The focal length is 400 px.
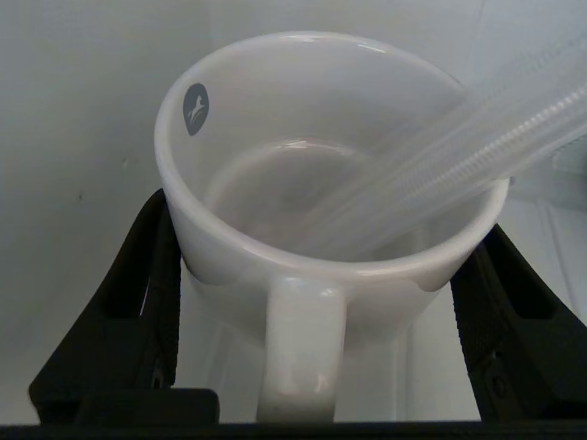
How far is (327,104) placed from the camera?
12.2 cm

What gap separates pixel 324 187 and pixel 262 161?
0.023 metres

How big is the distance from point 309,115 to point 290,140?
0.010 meters

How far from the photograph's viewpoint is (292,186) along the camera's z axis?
132mm

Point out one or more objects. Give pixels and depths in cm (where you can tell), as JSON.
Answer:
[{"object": "translucent ribbed bar", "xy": [529, 122]}, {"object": "loop handle", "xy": [304, 342]}, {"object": "cup", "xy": [278, 183], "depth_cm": 13.1}]

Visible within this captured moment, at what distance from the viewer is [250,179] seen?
128 mm

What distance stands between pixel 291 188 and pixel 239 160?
0.064ft

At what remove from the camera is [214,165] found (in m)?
0.119

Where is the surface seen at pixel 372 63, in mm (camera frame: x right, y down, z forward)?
(22, -45, 114)

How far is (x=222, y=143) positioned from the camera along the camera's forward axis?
11.8cm

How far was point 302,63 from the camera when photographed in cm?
11.3

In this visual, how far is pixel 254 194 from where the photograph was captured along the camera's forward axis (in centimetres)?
12.9

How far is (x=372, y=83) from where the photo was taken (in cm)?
11.7

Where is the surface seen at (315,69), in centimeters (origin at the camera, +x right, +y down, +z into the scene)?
(0.6, -4.3, 11.5)
